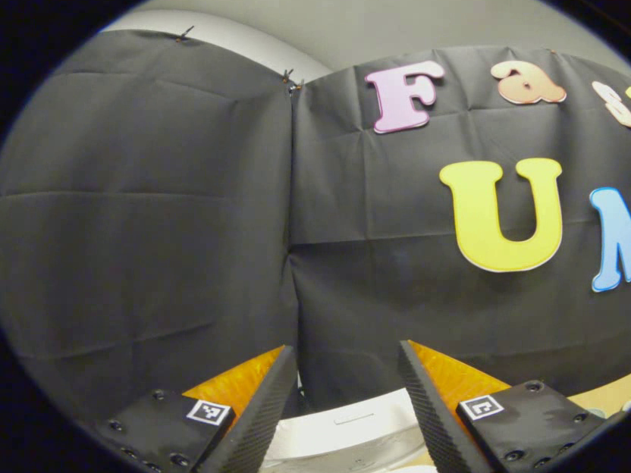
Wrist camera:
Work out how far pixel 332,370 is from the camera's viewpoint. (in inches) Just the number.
28
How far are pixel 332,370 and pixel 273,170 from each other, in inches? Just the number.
33
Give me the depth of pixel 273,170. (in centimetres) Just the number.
85
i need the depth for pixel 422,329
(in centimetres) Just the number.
57
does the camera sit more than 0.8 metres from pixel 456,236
No
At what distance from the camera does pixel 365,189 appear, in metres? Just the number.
0.72
